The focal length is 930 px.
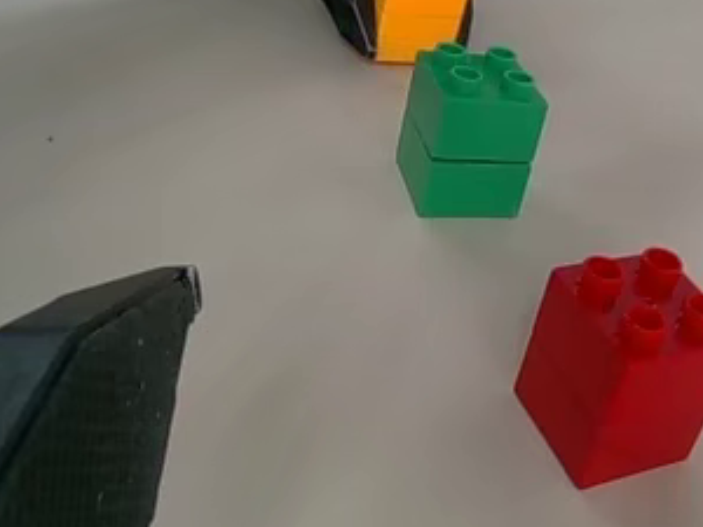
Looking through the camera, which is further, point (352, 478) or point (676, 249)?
point (676, 249)

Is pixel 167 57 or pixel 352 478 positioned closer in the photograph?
pixel 352 478

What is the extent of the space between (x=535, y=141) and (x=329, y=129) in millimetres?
71

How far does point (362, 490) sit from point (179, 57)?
7.26 inches

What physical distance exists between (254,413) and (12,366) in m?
0.13

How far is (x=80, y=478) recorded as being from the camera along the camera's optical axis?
3.05 inches

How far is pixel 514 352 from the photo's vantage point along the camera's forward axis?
0.22m

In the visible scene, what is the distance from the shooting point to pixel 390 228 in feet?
0.85

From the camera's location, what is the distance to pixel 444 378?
0.703ft

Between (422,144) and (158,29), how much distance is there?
4.84 inches

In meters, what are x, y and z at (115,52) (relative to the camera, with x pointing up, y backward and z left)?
(0.071, -0.316, 0.077)

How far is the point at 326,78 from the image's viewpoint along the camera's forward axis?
321mm

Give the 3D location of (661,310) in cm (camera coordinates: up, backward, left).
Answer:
(-1.0, -18.7, -6.5)

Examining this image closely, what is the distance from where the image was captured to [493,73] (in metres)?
0.26

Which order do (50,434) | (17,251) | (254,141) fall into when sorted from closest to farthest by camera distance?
(50,434) < (17,251) < (254,141)

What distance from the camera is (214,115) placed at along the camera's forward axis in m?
0.29

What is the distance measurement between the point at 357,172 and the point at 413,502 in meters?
0.12

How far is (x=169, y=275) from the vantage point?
9.4 centimetres

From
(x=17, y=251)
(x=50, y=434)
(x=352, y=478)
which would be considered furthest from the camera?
(x=17, y=251)

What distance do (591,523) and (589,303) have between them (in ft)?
0.15

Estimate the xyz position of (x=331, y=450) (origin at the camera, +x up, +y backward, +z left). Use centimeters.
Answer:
(-3.8, -19.4, 0.4)

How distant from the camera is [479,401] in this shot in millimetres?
209

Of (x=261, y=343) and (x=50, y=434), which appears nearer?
(x=50, y=434)
